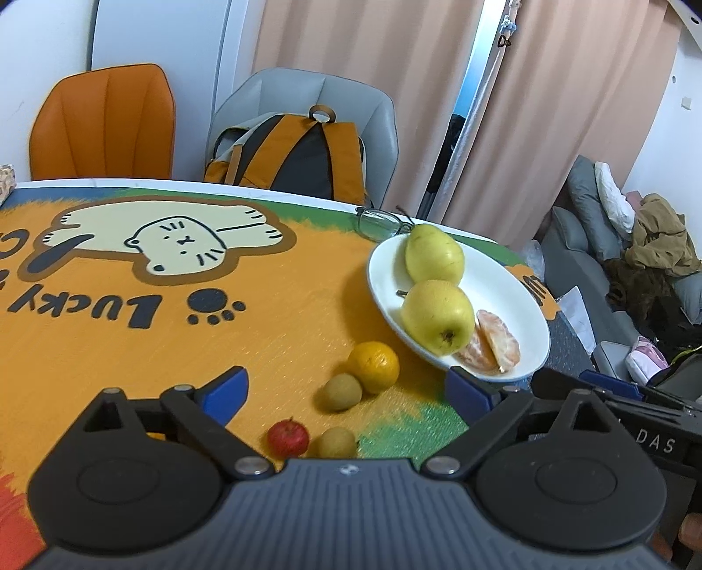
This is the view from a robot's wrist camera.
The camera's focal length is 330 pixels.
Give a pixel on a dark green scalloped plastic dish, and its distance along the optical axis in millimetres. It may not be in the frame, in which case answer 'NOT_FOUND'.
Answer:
NOT_FOUND
Find a brown fruit. Give the pixel, then the depth in millimetres. It may not be in the frame, in which case answer 'NOT_FOUND'.
Answer:
(343,391), 219 millimeters
small red fruit visible?
Answer:
Yes
